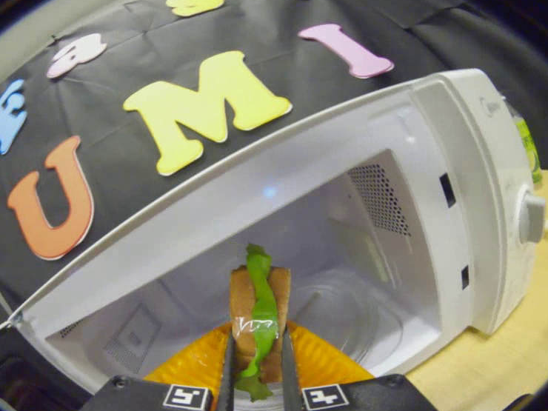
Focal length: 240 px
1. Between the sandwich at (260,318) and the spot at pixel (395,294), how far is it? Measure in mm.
167 millimeters
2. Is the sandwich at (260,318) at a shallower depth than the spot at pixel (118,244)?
no
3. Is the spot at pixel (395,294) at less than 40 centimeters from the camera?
yes
